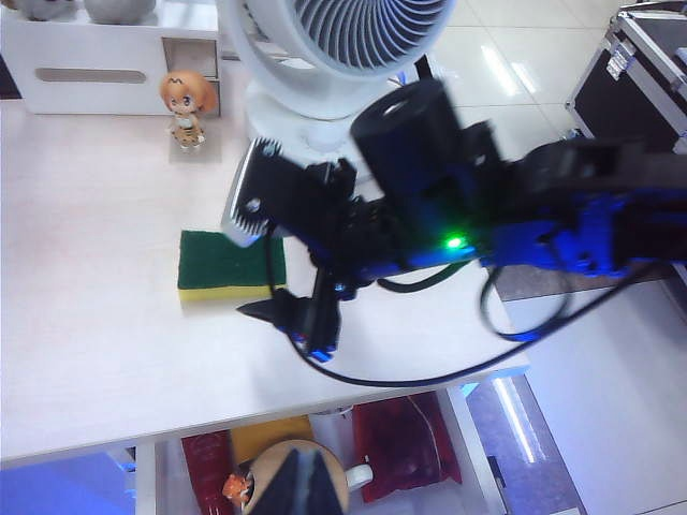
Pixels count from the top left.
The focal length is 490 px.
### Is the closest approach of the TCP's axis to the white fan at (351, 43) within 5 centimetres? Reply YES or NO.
YES

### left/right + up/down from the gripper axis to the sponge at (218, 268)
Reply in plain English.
Go 12.5 centimetres to the left and 16.0 centimetres down.

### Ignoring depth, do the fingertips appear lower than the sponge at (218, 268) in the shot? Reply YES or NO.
YES.

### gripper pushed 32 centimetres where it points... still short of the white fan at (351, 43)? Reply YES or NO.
YES

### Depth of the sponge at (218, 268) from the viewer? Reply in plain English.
Close to 47.6 centimetres.

